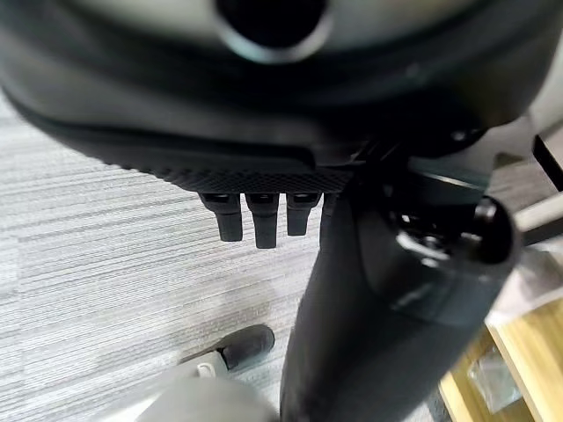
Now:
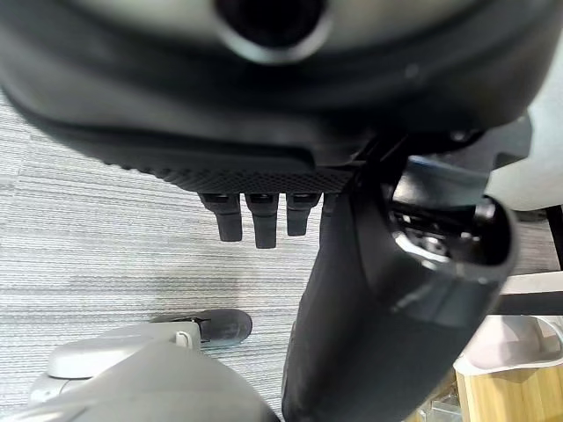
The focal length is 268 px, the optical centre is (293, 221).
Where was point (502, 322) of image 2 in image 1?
hidden
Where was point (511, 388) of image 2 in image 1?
[544, 321]
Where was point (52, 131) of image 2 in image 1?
on the gripper
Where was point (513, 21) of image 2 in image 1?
on the gripper
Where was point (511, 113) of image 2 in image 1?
on the gripper
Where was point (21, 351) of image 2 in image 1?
out of view
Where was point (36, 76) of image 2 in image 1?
on the gripper
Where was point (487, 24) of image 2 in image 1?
on the gripper
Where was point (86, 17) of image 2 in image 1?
on the gripper
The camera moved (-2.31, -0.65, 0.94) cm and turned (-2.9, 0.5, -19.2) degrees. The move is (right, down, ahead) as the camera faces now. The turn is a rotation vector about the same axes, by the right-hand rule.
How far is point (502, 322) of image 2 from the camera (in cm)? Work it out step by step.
Match in image 1: hidden, so can't triangulate
Depth ≈ 39.8 cm
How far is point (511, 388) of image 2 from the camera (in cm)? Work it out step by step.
Match in image 1: (544, 321)
Lens distortion: small
Corrected for the turn = (544, 321) rotated by (2.9, -0.5, 19.2) degrees = (491, 379)
Shift in x = 491 - 511 = -20 px
Pixels from centre = 491 - 293 = 198 px
Depth = (focal length × move right - pixels from centre × move ahead) / shift = (268 × (-2.31) - 198 × 0.94) / (-20) = (-619.08 - 186.12) / (-20) = -805.2 / (-20) = 40.3 cm
